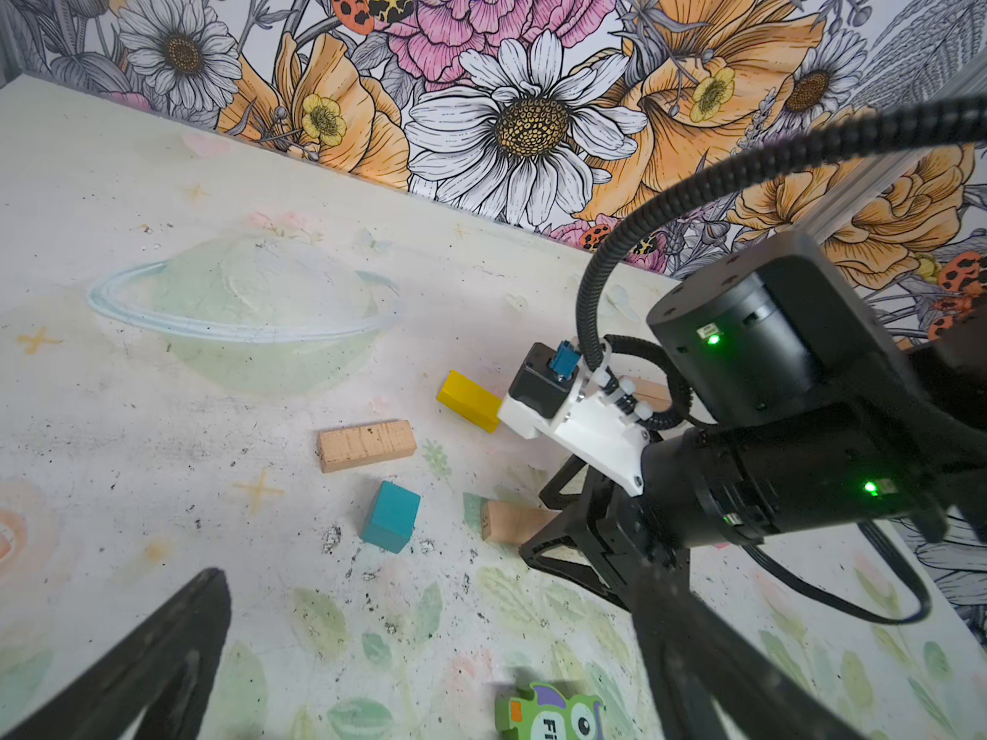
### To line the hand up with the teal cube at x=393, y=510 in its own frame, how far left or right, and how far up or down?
left 25 millimeters, down 126 millimeters

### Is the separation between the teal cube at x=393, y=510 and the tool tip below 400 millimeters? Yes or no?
yes

